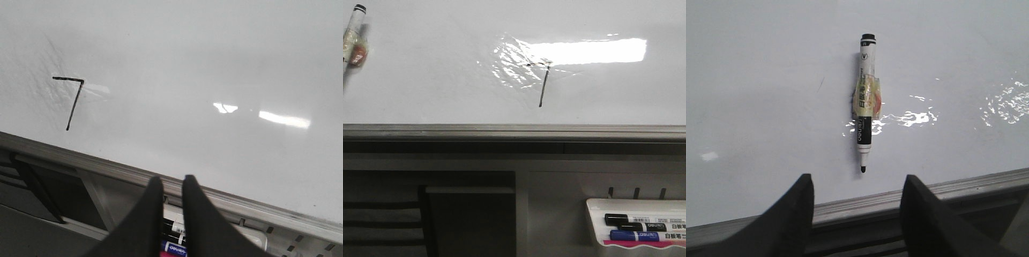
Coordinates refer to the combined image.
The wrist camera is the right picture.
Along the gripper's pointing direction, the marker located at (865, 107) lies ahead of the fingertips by 133 mm.
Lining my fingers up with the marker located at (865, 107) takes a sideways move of 9 mm right.
